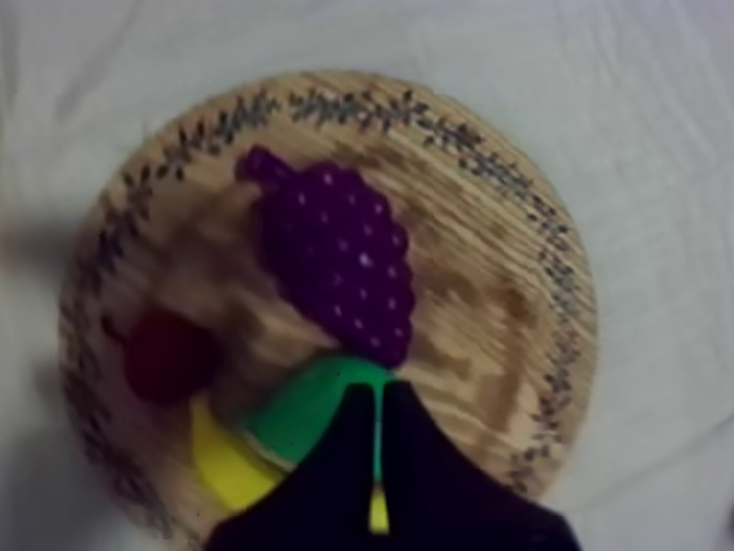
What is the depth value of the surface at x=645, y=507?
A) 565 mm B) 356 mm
B) 356 mm
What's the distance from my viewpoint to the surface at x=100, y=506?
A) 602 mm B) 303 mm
B) 303 mm
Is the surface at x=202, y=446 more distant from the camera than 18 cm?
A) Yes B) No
A) Yes
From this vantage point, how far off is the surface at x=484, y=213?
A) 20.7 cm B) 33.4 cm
B) 33.4 cm
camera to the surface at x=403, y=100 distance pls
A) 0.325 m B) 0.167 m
A) 0.325 m
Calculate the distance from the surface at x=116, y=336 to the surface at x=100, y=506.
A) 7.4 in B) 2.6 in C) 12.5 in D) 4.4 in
D) 4.4 in
